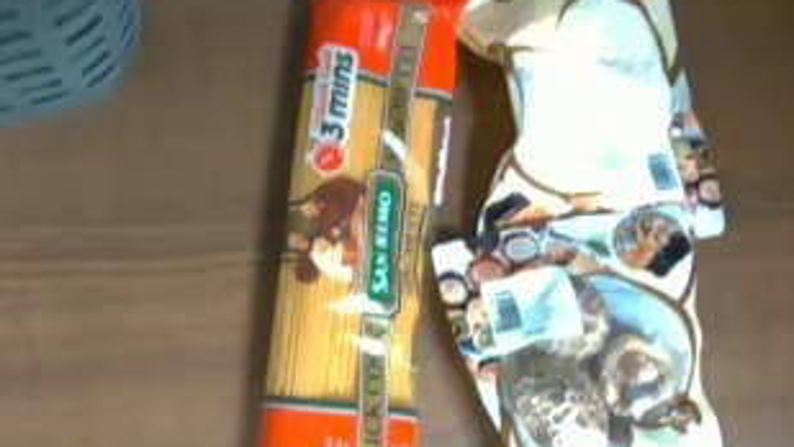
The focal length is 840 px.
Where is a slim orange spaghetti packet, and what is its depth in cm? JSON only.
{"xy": [379, 88], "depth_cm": 46.8}
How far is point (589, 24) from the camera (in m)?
0.501
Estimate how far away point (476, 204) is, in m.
0.496
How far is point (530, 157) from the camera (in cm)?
48.1
